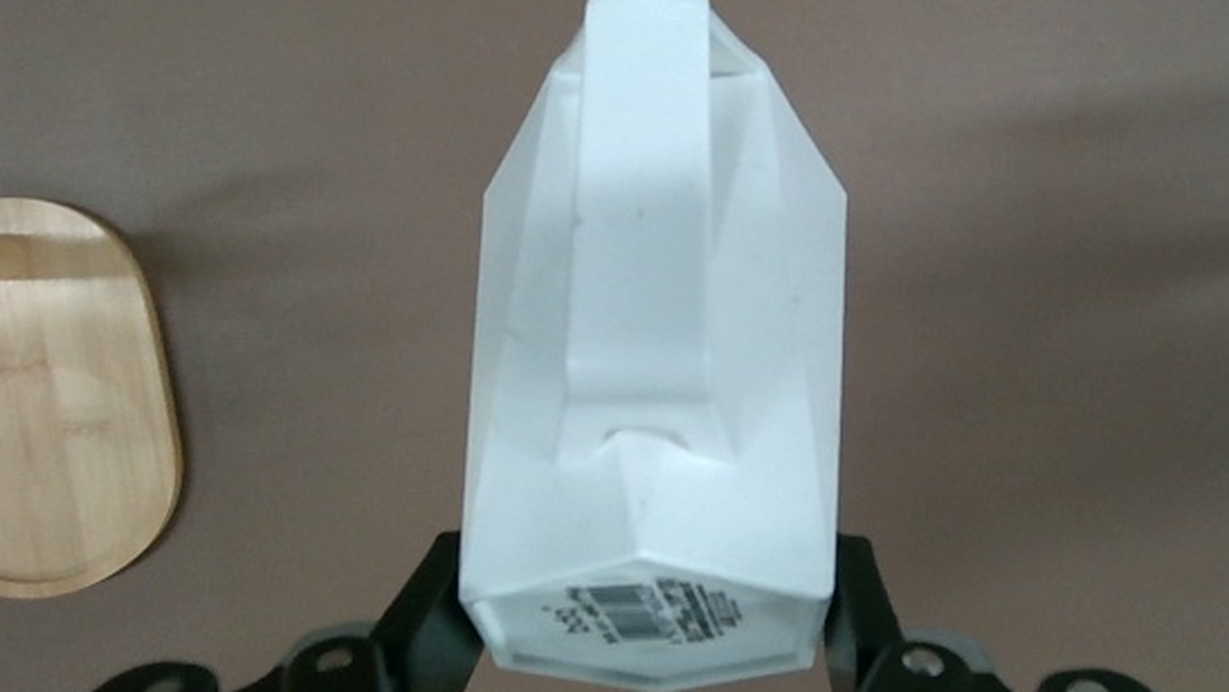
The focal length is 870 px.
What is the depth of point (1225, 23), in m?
0.635
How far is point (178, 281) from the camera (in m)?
0.493
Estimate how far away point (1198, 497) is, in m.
0.644
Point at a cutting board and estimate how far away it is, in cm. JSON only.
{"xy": [77, 414], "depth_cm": 47.6}
